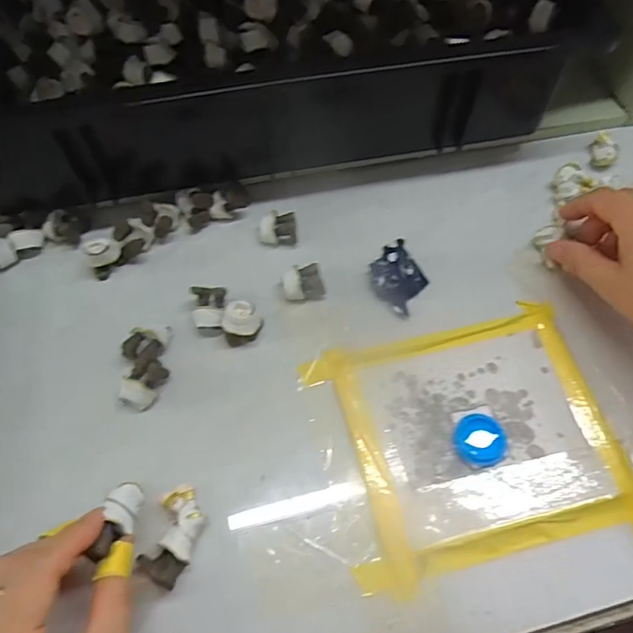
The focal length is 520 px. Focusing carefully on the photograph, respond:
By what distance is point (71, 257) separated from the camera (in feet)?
1.233

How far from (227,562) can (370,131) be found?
1.030 feet

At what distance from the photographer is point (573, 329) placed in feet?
1.121

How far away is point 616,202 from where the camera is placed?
309 mm

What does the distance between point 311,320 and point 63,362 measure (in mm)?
160

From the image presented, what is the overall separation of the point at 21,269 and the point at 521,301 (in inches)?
13.76

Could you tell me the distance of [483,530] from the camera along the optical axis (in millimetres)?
280

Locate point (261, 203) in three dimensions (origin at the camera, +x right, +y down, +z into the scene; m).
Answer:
(-0.041, -0.085, 0.393)

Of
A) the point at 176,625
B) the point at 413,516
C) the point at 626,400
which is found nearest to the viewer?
the point at 176,625

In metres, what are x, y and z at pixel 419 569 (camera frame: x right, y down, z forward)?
(0.054, 0.133, 0.273)

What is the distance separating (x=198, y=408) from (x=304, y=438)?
6.8 cm

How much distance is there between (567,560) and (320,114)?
338 mm

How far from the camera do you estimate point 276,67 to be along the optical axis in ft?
1.217

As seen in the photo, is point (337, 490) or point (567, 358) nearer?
point (337, 490)

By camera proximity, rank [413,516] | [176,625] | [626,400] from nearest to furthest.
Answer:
[176,625] < [413,516] < [626,400]

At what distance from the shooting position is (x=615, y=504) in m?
0.286

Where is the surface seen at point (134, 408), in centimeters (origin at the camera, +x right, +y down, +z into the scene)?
(-11.1, 5.6, 31.8)

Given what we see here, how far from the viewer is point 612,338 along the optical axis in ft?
1.116

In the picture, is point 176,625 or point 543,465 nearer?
point 176,625

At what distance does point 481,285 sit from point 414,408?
0.109 meters

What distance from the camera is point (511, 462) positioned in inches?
11.83

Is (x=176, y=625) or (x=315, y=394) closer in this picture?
(x=176, y=625)

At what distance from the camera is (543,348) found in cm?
33.4
